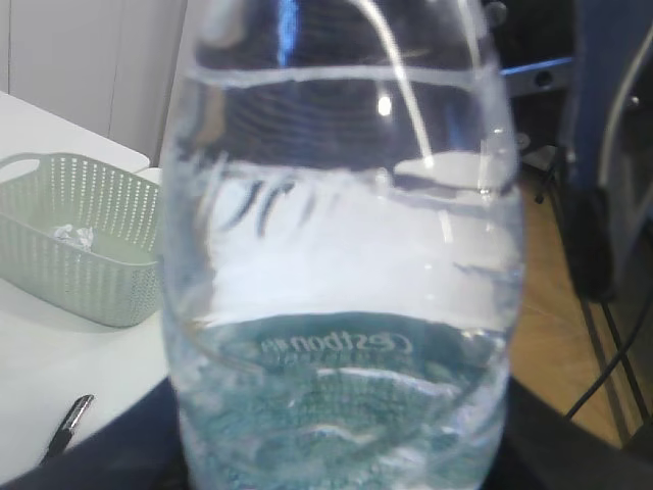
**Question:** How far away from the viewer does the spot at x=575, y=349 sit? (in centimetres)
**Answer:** ~211.5 cm

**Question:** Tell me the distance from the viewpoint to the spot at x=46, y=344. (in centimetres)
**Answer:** ~46.3 cm

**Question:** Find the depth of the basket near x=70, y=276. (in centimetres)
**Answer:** ~46.6 cm

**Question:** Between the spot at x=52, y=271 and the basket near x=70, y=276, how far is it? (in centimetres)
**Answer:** ~1.9 cm

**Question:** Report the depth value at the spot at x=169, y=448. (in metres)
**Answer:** ~0.072 m

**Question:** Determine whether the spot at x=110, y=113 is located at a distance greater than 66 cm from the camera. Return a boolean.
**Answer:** True

